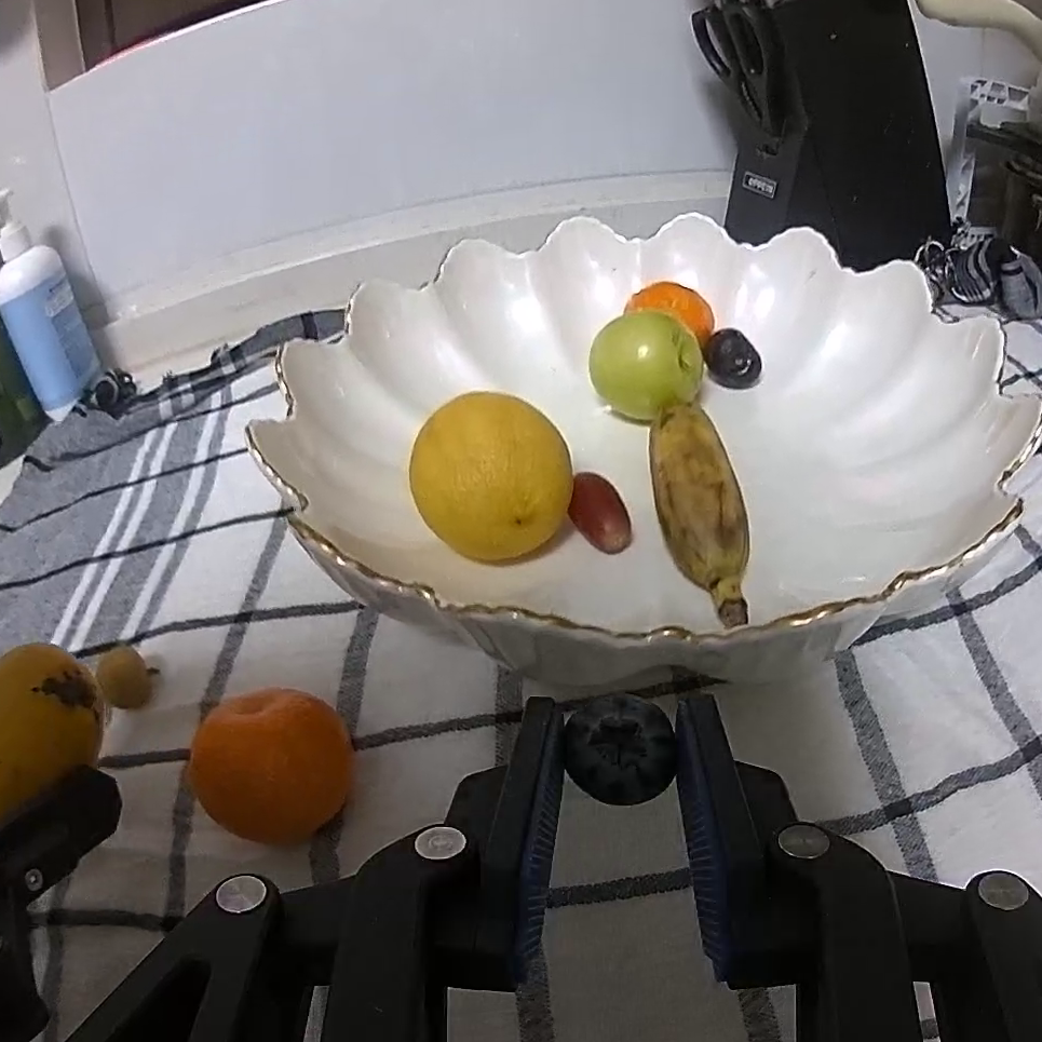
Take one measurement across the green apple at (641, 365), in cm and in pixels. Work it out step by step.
Physical size ~ 4.8 cm
Edges: (594, 389), (696, 339)
Size in the image = sqrt((696 - 594)**2 + (389 - 339)**2) = 114 px
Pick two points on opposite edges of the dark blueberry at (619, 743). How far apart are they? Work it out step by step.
Physical size ~ 2.1 cm
Edges: (619, 695), (619, 806)
Size in the image = 806 - 695 = 111 px
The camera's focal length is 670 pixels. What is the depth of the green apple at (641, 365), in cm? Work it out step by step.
Distance from the camera = focal length * physical size / size in the image = 670 * 4.8 / 114 = 28.2 cm
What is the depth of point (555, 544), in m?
0.236
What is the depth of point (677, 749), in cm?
11.6
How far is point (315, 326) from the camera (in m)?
0.395
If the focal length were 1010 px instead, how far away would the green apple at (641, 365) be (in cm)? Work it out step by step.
Distance from the camera = focal length * physical size / size in the image = 1010 * 4.8 / 114 = 42.5 cm
